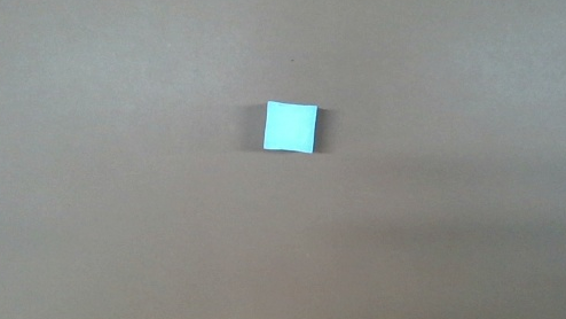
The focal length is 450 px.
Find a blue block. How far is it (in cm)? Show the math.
Pixel: (290, 123)
Edge pixels: (266, 125), (314, 129)
Span in pixels = sqrt((314 - 266)**2 + (129 - 125)**2) = 48 px
Actual span ~ 5.9 cm
Distance = focal length * actual span / span in pixels = 450 * 5.9 / 48 = 55.3 cm
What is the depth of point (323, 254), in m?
0.629
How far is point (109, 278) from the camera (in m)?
0.646
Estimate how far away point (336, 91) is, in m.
0.593
